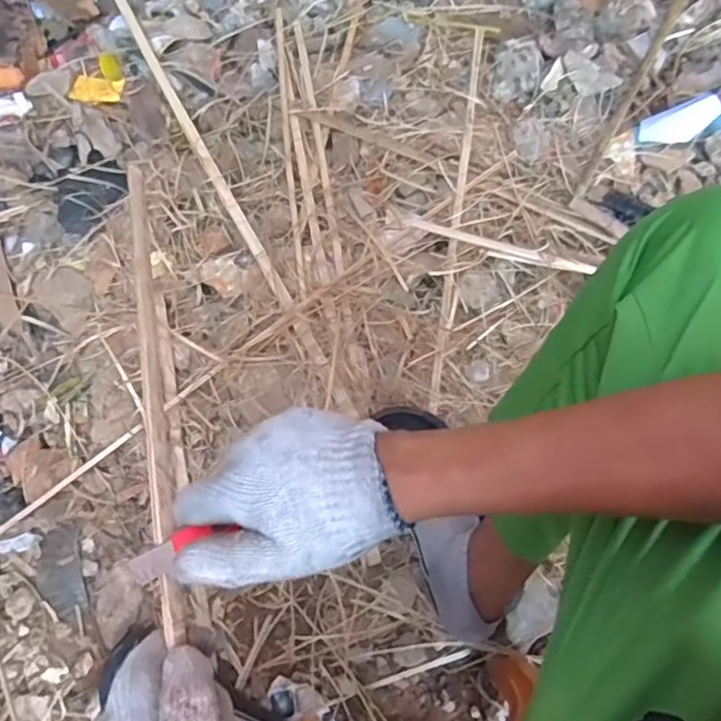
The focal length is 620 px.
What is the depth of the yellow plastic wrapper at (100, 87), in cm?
99.1
